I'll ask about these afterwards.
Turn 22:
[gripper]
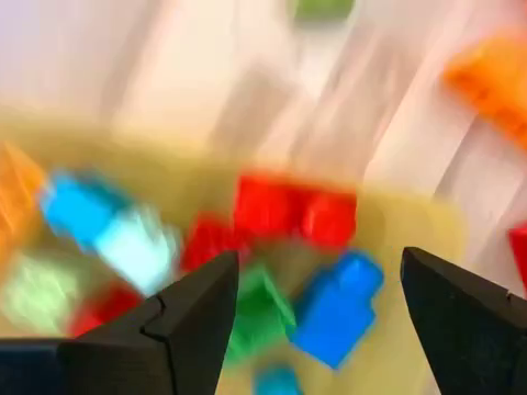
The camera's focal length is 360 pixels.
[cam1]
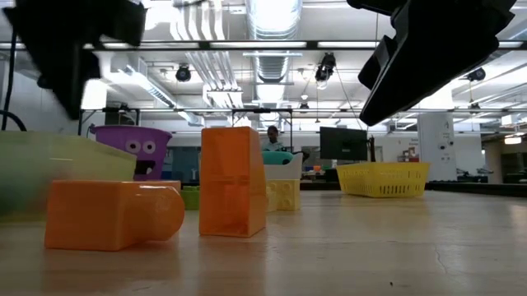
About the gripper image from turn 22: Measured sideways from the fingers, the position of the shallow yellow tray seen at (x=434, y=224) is 77mm right.
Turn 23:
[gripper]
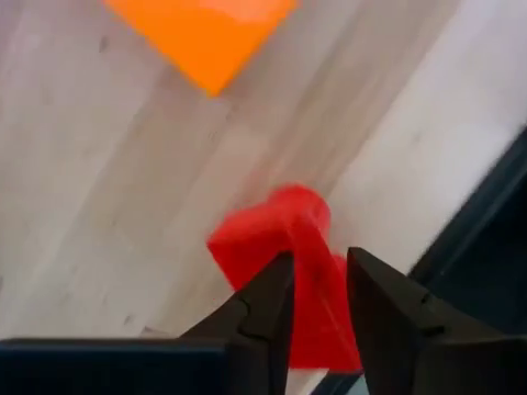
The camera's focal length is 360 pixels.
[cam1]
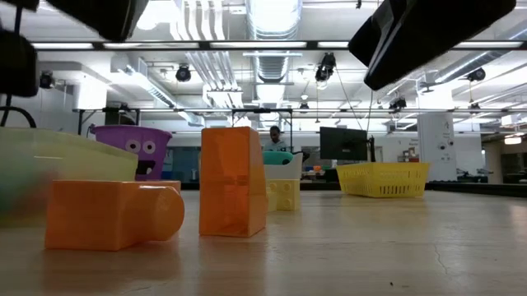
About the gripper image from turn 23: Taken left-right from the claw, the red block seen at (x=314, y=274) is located 2mm left.
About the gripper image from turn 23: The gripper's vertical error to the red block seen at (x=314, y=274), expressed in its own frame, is 3mm down.
